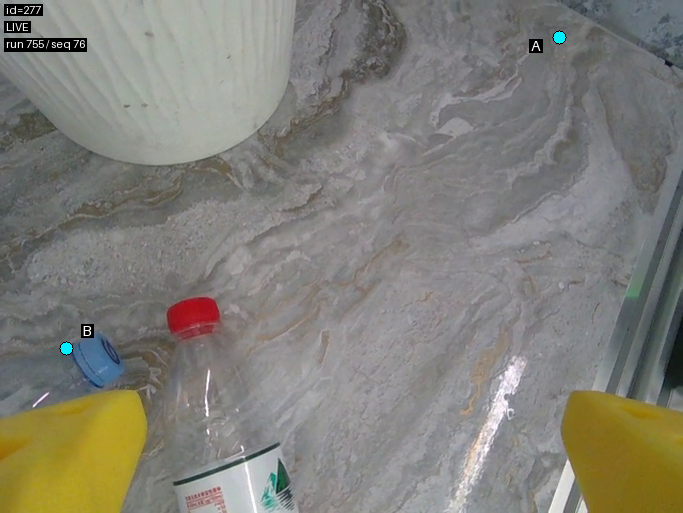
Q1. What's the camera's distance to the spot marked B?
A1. roughly 29 cm

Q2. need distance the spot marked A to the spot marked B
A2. roughly 55 cm

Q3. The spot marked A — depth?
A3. roughly 45 cm

